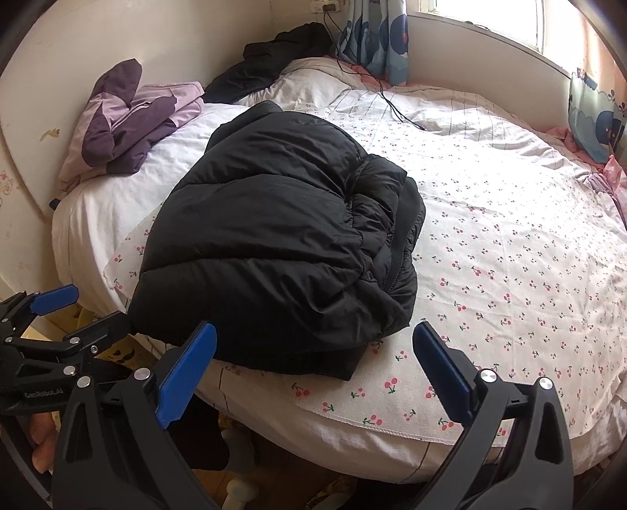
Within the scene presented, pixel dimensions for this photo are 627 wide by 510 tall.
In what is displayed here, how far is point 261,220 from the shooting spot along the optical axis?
18.9 centimetres

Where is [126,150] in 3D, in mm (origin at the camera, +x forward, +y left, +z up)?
(358, 389, 225)

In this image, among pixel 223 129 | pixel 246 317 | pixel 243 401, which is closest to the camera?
pixel 246 317

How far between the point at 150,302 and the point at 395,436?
0.931 feet

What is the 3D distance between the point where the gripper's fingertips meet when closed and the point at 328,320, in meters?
0.045

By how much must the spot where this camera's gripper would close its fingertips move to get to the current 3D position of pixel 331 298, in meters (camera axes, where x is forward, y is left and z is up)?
(0.045, -0.014, 0.007)

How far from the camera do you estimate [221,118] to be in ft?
1.861

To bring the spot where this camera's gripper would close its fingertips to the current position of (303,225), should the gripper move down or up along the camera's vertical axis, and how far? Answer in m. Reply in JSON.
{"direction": "up", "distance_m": 0.062}

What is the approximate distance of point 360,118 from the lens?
73.0cm

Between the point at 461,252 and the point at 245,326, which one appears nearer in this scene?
the point at 245,326

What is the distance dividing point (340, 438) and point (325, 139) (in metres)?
0.336

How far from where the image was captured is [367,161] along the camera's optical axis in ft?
0.893

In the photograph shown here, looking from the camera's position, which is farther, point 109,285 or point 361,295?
point 109,285

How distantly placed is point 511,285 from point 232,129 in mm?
533

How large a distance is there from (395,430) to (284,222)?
241 mm

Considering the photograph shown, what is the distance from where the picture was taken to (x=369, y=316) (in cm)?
21.0

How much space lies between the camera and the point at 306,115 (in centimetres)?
29.1

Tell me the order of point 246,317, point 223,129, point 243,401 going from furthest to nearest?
point 223,129, point 243,401, point 246,317

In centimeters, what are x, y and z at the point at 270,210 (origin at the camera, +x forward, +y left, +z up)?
(19.5, 3.3, 3.9)

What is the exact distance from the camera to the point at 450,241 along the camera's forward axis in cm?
37.0

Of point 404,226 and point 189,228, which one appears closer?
point 189,228

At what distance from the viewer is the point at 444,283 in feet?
1.044

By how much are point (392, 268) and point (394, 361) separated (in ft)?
0.357

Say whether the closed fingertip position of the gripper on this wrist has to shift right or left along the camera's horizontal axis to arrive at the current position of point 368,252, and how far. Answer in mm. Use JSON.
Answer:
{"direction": "right", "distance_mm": 50}

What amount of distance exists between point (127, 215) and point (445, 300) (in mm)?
555

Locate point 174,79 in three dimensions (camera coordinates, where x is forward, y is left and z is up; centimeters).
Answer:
(54.9, 46.1, 60.1)

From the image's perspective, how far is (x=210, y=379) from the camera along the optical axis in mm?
252
